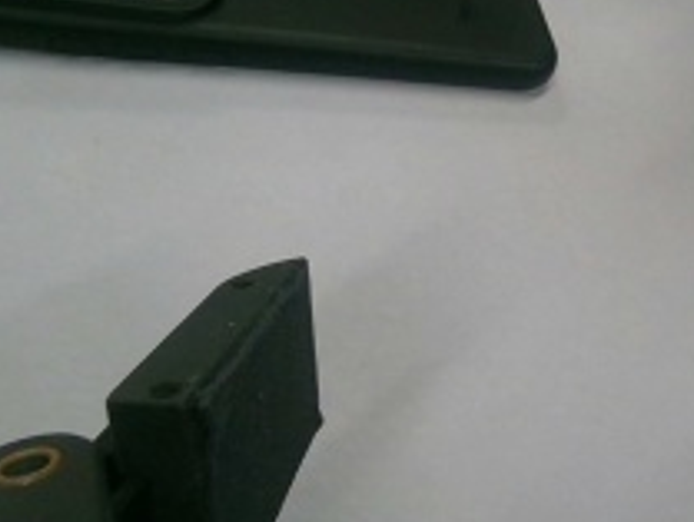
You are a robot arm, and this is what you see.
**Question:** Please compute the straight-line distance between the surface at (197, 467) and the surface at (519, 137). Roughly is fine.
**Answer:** 6 inches

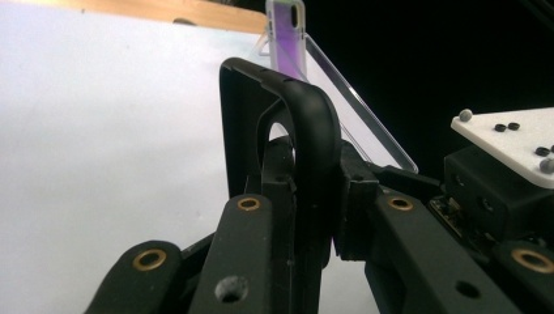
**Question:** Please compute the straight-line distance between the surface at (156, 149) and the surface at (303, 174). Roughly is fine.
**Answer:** 8 inches

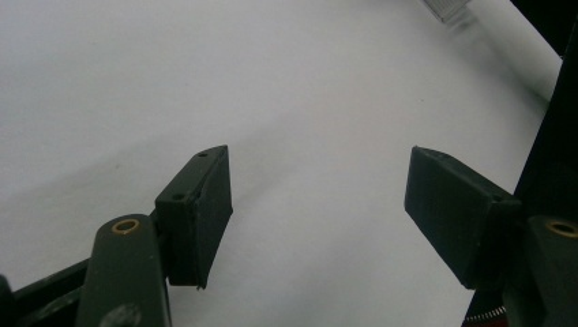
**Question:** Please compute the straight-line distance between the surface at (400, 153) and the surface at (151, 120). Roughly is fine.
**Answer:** 6 inches

